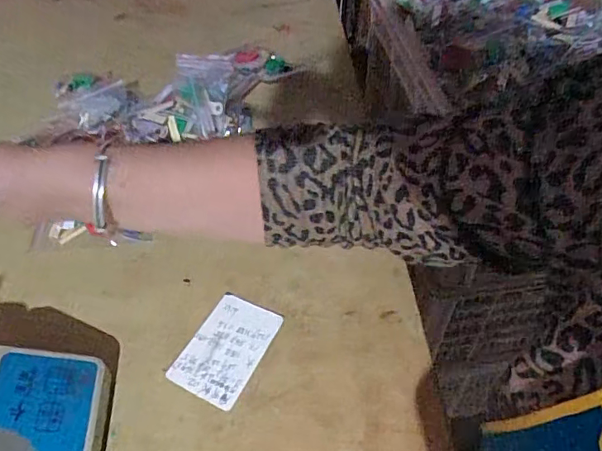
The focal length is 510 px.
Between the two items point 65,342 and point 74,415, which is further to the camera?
point 65,342

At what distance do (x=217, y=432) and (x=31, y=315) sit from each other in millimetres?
201

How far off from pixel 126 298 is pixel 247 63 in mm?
358

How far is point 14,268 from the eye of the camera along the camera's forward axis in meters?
0.469

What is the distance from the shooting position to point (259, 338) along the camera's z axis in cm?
42.2

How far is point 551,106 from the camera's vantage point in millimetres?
255

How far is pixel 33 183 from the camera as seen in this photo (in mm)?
311

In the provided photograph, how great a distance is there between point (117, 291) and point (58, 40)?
0.513 m

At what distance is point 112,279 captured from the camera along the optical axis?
465 millimetres

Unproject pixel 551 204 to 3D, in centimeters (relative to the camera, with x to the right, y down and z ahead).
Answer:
(12.5, -1.1, 25.5)

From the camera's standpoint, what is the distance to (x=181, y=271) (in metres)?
0.469

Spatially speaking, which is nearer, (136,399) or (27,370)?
(27,370)

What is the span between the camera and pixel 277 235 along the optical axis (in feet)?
1.222

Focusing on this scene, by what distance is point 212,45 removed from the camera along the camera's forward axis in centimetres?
86.4

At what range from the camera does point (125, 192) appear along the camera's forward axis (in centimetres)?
33.4

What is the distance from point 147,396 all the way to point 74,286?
0.133 meters

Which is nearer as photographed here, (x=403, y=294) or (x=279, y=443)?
(x=279, y=443)

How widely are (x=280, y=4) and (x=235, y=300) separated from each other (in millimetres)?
566

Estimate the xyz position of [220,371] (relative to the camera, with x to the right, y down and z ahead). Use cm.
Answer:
(-6.4, 11.5, 40.3)

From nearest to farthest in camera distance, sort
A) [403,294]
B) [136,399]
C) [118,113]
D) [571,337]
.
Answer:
1. [571,337]
2. [136,399]
3. [403,294]
4. [118,113]

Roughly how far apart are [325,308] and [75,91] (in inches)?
16.22

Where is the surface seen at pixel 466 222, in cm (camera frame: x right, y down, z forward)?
(9.8, -0.2, 30.0)

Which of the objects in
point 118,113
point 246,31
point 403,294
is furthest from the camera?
point 246,31
